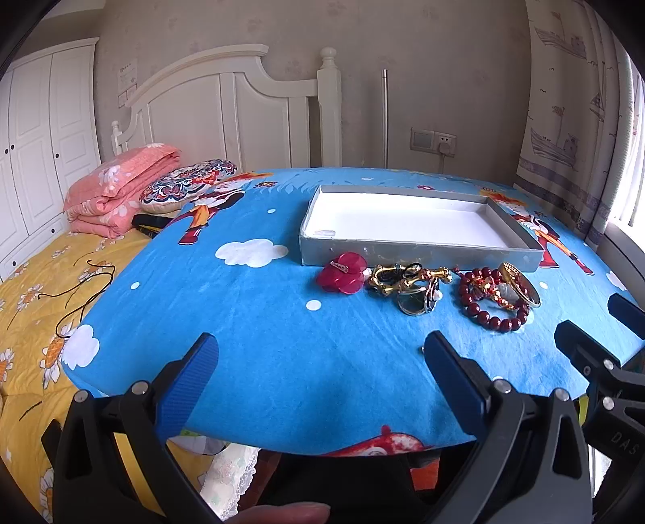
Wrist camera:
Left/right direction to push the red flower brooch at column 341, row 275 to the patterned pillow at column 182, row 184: left.
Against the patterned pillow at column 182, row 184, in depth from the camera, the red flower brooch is closer.
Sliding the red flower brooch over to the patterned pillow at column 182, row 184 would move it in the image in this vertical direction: up.
